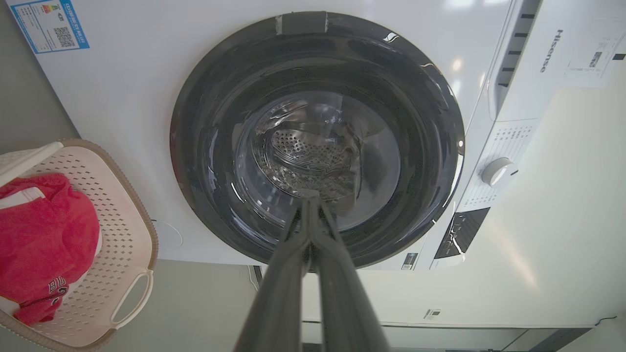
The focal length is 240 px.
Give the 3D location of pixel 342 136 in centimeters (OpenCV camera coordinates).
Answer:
(5.3, -5.6, 40.3)

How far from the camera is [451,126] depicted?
0.346 m

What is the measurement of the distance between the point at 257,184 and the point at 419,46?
0.341 m

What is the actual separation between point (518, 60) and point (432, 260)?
442 mm

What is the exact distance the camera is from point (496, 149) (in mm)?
396

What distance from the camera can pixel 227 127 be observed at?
1.212 feet

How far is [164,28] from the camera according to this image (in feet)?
0.972

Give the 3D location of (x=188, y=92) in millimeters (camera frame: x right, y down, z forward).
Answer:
(-173, -109, 334)

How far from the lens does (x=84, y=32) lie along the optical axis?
30.0 cm

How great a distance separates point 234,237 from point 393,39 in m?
0.423

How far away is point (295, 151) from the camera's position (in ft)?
1.406

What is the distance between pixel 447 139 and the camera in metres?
0.357

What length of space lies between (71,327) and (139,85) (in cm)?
37.3

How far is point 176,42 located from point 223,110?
103 millimetres

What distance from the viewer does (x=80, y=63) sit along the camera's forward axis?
12.61 inches

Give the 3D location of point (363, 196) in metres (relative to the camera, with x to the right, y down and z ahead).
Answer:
(0.100, 0.053, 0.456)

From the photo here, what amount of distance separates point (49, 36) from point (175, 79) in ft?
0.604

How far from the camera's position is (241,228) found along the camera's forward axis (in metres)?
0.461
